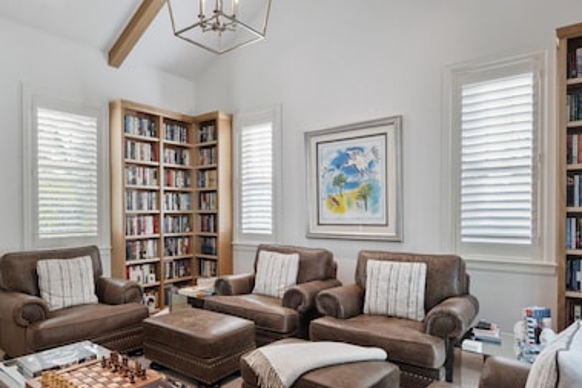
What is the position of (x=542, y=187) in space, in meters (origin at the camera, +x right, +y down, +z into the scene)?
(1.85, -0.03, 3.35)

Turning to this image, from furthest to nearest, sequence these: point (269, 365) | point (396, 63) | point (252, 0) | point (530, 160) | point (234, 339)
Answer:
point (252, 0)
point (396, 63)
point (530, 160)
point (234, 339)
point (269, 365)

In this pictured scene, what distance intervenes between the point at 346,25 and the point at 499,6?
4.40ft

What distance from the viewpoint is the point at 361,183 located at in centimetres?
415

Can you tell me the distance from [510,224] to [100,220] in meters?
3.94

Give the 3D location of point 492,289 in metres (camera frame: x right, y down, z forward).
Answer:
(1.60, 0.78, 3.53)

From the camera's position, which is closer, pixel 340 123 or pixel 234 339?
pixel 234 339

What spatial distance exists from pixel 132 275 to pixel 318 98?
2.84 meters

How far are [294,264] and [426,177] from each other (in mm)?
1421

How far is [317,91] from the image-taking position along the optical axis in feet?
14.8

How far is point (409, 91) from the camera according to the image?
3950mm

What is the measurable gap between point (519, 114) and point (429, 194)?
2.95 feet

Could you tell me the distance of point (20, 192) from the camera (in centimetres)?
377

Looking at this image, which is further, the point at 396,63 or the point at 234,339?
the point at 396,63

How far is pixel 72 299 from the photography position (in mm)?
3340

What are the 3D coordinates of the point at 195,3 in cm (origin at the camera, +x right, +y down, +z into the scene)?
(-106, -205, 452)

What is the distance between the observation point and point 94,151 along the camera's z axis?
4375 millimetres

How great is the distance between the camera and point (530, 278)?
338 cm

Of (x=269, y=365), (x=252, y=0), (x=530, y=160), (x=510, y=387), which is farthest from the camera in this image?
(x=252, y=0)

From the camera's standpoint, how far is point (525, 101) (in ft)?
11.3

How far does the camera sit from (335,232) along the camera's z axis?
4.30 meters

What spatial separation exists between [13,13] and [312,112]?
119 inches

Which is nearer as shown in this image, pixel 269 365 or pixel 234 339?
pixel 269 365
